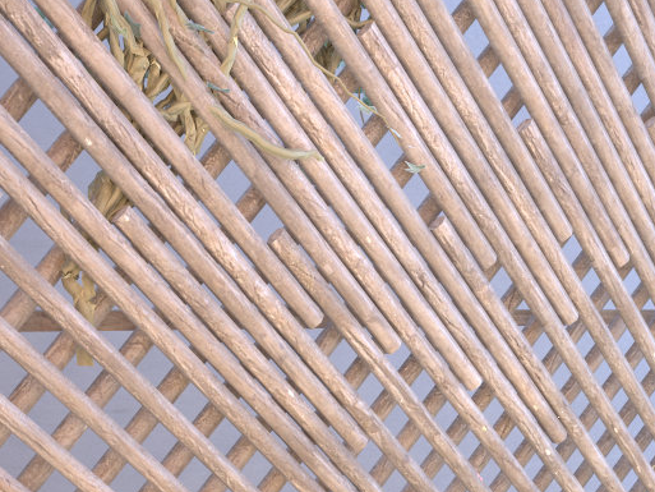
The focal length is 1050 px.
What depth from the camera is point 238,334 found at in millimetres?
1730

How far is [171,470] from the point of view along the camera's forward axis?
1.72 m

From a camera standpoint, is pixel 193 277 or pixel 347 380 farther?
pixel 347 380

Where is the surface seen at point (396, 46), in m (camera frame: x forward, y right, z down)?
(1.90, 0.11, -0.28)

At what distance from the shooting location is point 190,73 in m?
1.71

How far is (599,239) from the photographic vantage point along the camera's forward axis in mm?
2121

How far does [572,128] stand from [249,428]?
2.62 feet

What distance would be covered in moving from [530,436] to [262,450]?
1.88 ft

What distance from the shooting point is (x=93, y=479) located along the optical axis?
1.60m

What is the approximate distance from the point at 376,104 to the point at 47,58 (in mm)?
506

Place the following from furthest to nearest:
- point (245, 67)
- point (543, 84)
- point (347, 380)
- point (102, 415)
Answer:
point (543, 84) > point (347, 380) > point (245, 67) > point (102, 415)

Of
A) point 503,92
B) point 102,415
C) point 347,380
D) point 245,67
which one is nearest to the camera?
point 102,415

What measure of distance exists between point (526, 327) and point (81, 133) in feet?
2.94

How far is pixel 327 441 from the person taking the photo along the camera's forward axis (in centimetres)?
180

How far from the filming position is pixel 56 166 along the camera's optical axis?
5.29 ft

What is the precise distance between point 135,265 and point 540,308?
77cm

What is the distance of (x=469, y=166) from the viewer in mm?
1972

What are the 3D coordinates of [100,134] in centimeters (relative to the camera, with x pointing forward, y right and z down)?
(164, -30, -13)

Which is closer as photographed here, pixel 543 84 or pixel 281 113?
pixel 281 113

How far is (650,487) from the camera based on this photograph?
2214 mm

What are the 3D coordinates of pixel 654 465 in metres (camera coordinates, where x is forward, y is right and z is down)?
(2.30, 0.71, 0.43)

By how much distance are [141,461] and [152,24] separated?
0.57m

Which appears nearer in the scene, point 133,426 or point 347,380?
point 133,426
